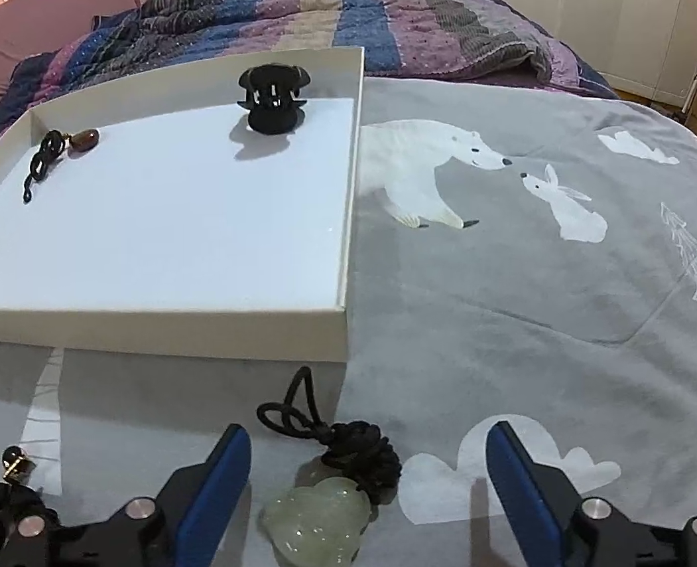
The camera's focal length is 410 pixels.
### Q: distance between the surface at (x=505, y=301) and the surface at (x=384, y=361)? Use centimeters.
5.8 cm.

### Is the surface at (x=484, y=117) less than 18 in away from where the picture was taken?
Yep.

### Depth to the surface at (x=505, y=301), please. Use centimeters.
16.2 cm.

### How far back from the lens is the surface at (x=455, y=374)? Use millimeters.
143 mm.

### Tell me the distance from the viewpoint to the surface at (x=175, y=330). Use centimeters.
13.4 cm.

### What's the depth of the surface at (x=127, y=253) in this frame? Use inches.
7.5 in.

